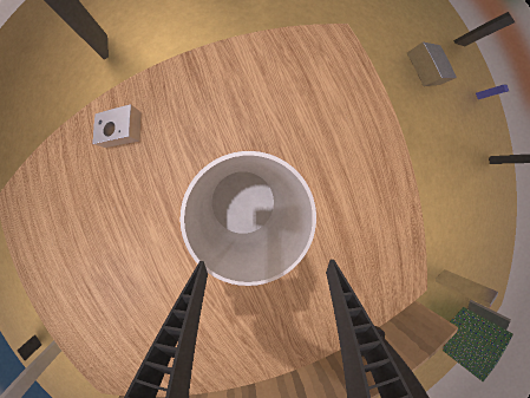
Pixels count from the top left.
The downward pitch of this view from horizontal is 81°.
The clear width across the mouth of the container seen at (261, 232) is 10.1 centimetres.
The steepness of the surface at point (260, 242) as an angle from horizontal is 90°.
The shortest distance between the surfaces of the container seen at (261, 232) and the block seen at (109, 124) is 15.9 centimetres.
